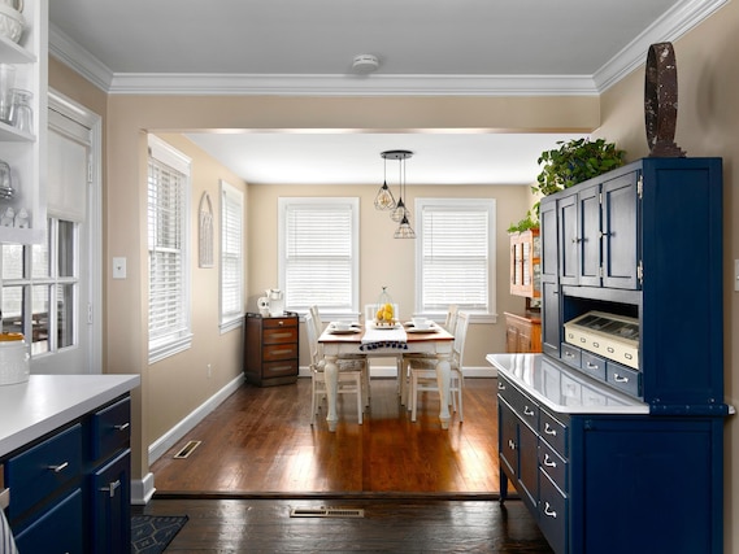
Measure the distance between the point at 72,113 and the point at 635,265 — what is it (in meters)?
2.96

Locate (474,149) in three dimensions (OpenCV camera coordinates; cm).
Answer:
(100, -121, 523)

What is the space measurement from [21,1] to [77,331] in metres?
1.74

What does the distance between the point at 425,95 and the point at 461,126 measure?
292 mm

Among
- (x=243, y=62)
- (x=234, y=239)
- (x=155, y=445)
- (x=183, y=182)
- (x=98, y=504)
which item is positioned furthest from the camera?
(x=234, y=239)

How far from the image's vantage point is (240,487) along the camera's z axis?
11.7ft

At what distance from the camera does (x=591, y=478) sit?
7.06 ft

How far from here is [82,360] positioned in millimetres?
3204

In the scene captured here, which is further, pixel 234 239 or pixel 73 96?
pixel 234 239

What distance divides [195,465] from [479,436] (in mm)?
2286

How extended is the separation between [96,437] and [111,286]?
62.0 inches

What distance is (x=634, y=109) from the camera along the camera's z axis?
2940 mm

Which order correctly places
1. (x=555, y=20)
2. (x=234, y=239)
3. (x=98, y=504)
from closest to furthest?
(x=98, y=504) < (x=555, y=20) < (x=234, y=239)

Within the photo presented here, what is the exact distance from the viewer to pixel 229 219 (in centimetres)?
636

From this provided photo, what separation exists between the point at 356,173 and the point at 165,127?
324 centimetres

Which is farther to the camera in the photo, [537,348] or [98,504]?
[537,348]

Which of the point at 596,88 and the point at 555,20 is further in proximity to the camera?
the point at 596,88

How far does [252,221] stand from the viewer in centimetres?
733

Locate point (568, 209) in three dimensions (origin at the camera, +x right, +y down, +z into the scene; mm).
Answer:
(1051, -357, 2904)

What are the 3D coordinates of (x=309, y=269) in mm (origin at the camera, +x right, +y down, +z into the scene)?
(-787, -103, 7354)

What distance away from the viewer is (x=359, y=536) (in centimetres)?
294

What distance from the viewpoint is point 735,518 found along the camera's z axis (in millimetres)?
2129

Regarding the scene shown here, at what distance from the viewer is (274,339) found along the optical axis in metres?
6.73
